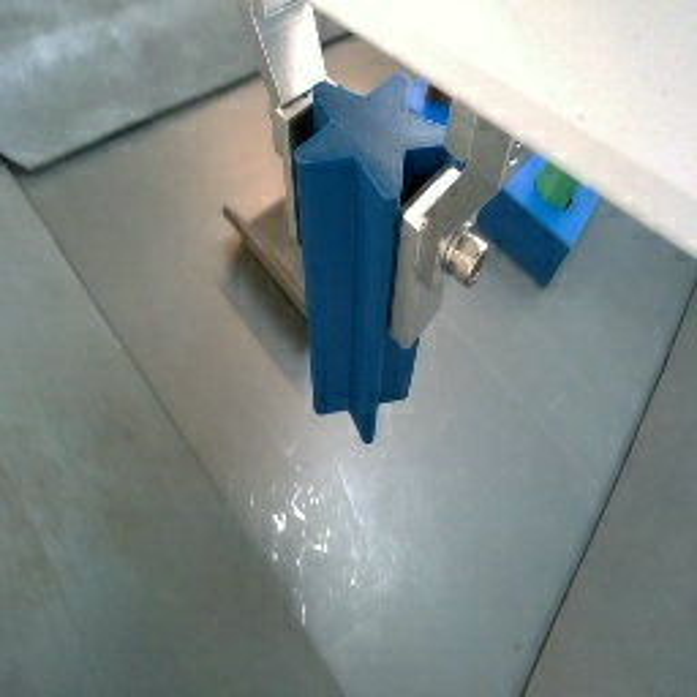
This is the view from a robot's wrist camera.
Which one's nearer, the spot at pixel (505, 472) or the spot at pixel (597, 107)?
Of the spot at pixel (505, 472) and the spot at pixel (597, 107), the one in front from the camera's view is the spot at pixel (597, 107).
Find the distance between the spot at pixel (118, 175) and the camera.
From the lens, the spot at pixel (118, 175) is about 0.43 metres away.
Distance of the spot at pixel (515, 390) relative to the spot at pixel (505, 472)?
The segment joining the spot at pixel (505, 472) and the spot at pixel (515, 390) has a length of 0.07 metres.
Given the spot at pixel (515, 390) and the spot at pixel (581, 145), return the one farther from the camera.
Of the spot at pixel (515, 390) and the spot at pixel (581, 145), the camera is farther from the spot at pixel (515, 390).
